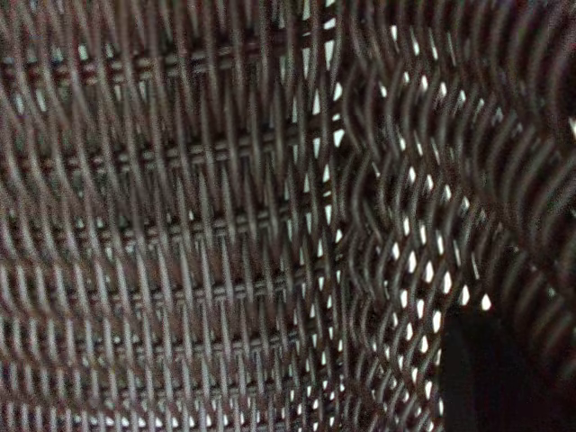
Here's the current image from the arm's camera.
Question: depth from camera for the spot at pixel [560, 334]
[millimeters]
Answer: 105 millimeters.

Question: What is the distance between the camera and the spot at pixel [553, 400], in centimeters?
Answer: 9.2 centimeters.

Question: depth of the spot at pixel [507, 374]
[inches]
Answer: 3.8 inches.

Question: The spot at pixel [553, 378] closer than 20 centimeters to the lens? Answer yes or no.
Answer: Yes.

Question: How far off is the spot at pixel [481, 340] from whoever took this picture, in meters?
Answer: 0.108 meters.

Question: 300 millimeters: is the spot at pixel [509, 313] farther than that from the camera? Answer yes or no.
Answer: No.

